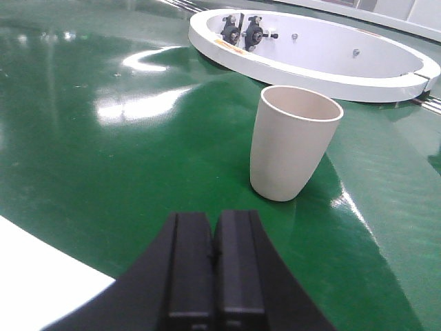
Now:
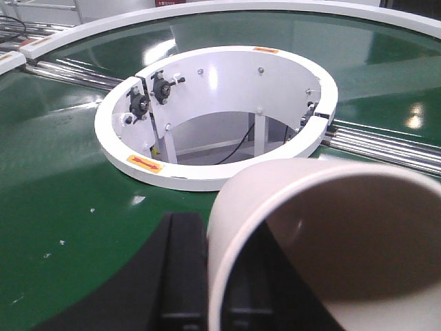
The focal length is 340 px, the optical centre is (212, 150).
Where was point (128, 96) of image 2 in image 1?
[224, 21]
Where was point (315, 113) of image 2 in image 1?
[414, 73]
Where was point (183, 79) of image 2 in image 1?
[276, 36]
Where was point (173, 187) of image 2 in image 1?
[249, 75]
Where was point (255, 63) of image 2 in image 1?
[354, 43]
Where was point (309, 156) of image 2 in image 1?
[399, 101]
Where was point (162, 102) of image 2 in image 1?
[248, 48]
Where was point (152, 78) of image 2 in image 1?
[250, 19]
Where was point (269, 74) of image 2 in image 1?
[364, 58]
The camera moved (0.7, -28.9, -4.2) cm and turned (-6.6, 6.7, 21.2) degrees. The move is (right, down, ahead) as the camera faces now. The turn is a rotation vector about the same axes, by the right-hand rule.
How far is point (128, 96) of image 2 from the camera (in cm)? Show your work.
Match in image 1: (224, 21)
Lens distortion: small
Without the rotation = (224, 21) rotated by (6.6, -6.7, -21.2) degrees = (127, -15)
Parallax in y = -15 − 96 = -111 px
Pixels from centre = -15 − 150 = -165 px
Depth = (focal length × move down − pixels from centre × move ahead) ÷ parallax = (340 × (-28.9) − (-165) × (-4.2)) ÷ (-111) = (-9826 − 693) ÷ (-111) = -10519 ÷ (-111) = 94.8 cm
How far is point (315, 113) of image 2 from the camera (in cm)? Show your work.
Match in image 1: (414, 73)
Lens distortion: small
Without the rotation = (414, 73) rotated by (6.6, -6.7, -21.2) degrees = (325, -24)
Parallax in y = -24 − 113 = -137 px
Pixels from centre = -24 − 150 = -174 px
Depth = (focal length × move down − pixels from centre × move ahead) ÷ parallax = (340 × (-28.9) − (-174) × (-4.2)) ÷ (-137) = (-9826 − 730.8) ÷ (-137) = -10556.8 ÷ (-137) = 77.1 cm
